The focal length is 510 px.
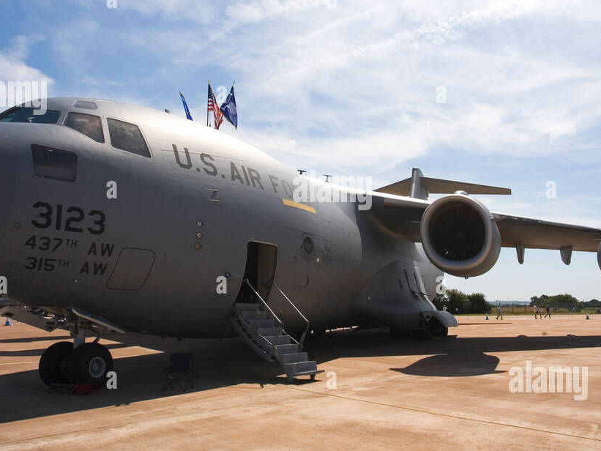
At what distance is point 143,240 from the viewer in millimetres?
8442

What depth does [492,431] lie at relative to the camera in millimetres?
5586

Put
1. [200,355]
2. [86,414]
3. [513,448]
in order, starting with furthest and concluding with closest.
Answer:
[200,355] → [86,414] → [513,448]

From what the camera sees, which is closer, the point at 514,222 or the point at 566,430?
the point at 566,430

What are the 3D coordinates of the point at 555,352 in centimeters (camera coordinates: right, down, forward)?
(702, 350, 1374)

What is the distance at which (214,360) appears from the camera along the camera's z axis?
12859 mm

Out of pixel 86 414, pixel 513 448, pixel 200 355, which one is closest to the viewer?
pixel 513 448

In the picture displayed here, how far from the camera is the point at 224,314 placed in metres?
10.4

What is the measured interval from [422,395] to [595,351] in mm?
8762

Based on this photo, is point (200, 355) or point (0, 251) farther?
point (200, 355)

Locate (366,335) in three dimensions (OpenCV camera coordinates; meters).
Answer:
(2.69, 4.45, 20.63)

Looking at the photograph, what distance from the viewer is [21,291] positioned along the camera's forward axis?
7.63 m

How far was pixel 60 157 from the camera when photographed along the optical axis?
7731 mm

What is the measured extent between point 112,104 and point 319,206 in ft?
18.4

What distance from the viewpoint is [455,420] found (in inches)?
242

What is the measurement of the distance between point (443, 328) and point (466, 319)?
28.8m

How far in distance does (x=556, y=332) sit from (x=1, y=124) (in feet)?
74.4

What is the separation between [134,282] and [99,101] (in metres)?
3.19

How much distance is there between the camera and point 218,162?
999 centimetres

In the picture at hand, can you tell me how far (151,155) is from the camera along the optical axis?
8870 millimetres

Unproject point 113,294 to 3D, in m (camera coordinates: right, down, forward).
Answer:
(-2.97, 1.11, 8.43)

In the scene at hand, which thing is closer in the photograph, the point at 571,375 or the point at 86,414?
the point at 86,414

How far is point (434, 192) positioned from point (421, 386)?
15.5 m
